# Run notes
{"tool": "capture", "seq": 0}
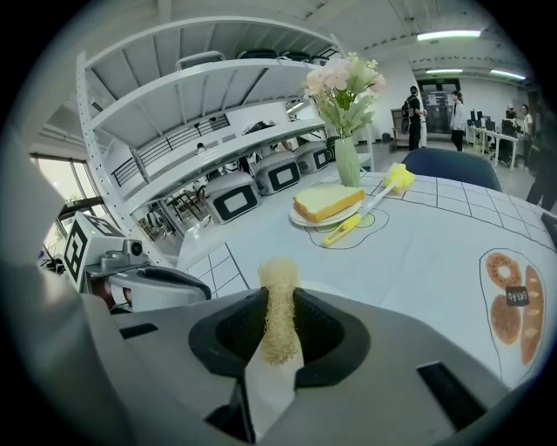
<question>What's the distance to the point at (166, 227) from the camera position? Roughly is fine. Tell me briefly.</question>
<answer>Approximately 288 cm.</answer>
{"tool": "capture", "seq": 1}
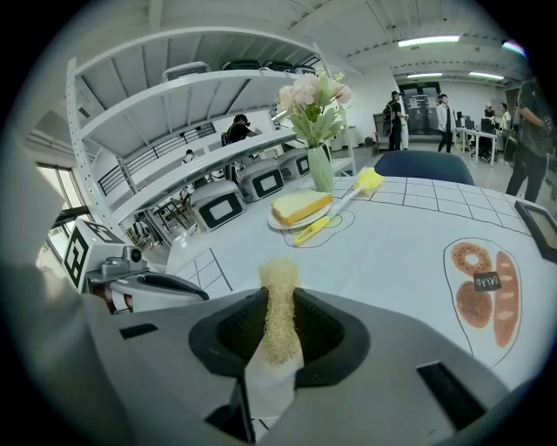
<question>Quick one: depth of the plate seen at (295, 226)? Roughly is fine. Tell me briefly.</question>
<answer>The camera is 24 cm from the plate seen at (295, 226).</answer>
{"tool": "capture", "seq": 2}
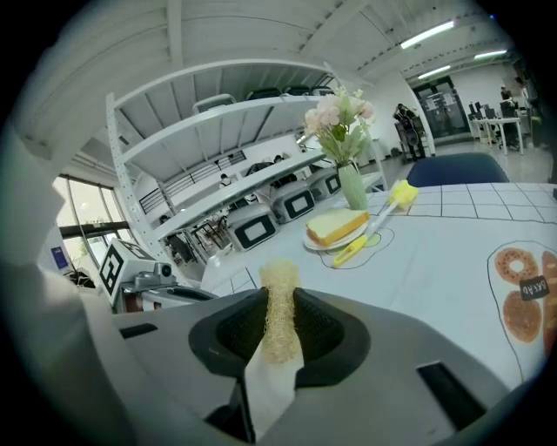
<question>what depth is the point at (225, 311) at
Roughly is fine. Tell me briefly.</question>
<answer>I'd say 6 cm.</answer>
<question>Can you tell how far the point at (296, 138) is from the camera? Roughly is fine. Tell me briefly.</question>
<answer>360 cm, roughly.</answer>
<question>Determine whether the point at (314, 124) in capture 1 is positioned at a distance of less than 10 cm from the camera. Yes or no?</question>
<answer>No.</answer>
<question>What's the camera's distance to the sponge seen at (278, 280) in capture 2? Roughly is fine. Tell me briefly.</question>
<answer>10 cm, roughly.</answer>
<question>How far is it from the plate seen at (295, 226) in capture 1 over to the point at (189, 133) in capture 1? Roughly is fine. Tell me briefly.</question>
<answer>Straight line: 575 cm.</answer>
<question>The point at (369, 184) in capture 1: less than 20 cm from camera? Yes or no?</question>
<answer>No.</answer>
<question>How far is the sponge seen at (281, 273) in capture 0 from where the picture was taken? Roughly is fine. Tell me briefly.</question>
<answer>It's about 11 cm away.</answer>
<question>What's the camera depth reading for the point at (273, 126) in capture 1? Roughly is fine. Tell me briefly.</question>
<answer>325 cm or so.</answer>
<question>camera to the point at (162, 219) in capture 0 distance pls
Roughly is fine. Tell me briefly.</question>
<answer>I'd estimate 296 cm.</answer>
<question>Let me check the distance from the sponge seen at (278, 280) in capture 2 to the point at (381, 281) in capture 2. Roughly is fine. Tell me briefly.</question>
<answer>That's roughly 13 cm.</answer>
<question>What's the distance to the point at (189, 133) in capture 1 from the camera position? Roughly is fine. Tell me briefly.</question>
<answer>I'd say 357 cm.</answer>
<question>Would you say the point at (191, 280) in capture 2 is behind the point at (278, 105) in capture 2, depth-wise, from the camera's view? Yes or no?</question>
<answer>No.</answer>
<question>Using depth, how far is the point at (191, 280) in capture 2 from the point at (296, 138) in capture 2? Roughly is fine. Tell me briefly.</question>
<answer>I get 432 cm.</answer>
